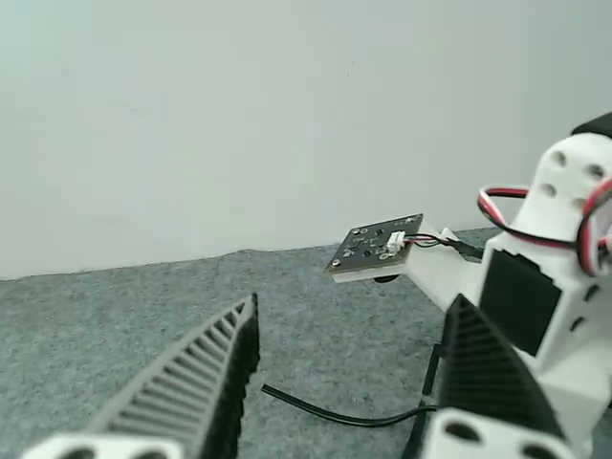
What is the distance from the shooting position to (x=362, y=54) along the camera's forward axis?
0.406 m

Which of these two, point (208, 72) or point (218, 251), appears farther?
point (218, 251)

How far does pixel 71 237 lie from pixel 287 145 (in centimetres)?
26.5

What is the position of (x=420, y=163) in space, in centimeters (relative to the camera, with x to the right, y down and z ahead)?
(12.1, -7.0, 45.2)

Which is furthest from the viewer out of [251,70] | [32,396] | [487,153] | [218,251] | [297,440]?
[218,251]

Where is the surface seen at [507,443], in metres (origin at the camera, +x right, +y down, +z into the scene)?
(0.032, 0.034, 0.069)

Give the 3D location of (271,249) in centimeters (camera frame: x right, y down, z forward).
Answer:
(-3.8, 2.2, 49.5)

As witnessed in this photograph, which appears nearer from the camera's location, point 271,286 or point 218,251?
point 271,286

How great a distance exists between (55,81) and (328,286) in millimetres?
327

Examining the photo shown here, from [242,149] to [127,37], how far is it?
14.4 cm

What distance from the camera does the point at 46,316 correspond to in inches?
16.34

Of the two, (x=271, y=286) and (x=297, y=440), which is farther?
(x=271, y=286)

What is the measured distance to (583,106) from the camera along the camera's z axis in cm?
42.8

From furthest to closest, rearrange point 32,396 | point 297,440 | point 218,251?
point 218,251 → point 32,396 → point 297,440

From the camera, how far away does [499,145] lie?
1.458 ft

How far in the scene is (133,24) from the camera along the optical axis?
394 millimetres

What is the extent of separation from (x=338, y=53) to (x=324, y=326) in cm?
25.1

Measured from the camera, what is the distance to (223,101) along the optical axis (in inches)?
16.70

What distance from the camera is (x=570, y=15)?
392mm

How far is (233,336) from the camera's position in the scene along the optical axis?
0.104 metres

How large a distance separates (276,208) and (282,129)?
87 millimetres

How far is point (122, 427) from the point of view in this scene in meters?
0.077

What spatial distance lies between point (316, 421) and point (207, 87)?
31.2 cm
